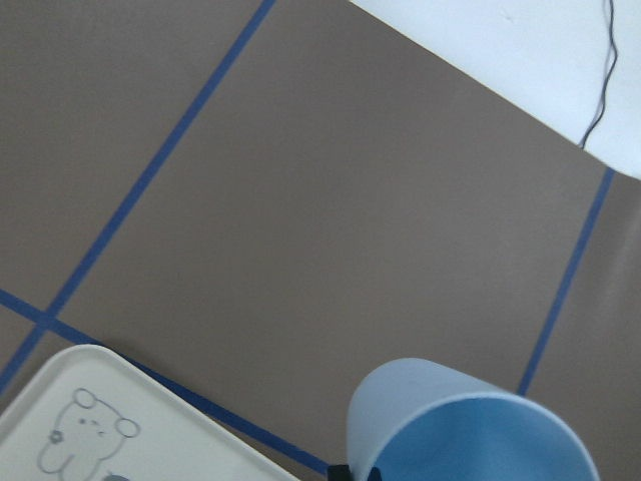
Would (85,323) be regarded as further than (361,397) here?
Yes

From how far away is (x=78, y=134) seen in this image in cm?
40.1

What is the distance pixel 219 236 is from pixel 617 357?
16.10 inches

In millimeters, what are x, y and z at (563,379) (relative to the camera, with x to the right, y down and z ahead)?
(235, 132, 450)

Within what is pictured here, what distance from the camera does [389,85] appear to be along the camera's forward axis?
18.43 inches

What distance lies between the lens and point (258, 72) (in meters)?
0.443

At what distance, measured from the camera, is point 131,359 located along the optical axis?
378 mm

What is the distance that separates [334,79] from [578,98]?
0.391 metres

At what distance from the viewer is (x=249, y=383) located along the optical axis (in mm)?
393

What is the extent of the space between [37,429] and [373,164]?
1.173 ft

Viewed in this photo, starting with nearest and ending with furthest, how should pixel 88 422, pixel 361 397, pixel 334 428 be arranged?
pixel 361 397 → pixel 88 422 → pixel 334 428

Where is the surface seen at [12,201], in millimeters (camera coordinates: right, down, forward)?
(-253, -34, 381)

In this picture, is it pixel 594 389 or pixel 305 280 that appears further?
pixel 594 389

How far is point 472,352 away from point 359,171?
201 millimetres

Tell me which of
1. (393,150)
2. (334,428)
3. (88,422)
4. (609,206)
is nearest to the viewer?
(88,422)

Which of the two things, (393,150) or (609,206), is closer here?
(393,150)

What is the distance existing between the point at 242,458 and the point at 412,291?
0.675ft

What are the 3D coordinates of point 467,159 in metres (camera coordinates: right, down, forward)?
(0.148, -0.084, 0.471)

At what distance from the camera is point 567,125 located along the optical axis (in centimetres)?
62.9

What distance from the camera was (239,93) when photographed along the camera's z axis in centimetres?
43.6

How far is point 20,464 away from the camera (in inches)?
13.67

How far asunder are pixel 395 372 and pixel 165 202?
11.16 inches

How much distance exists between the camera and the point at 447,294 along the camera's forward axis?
0.442 meters
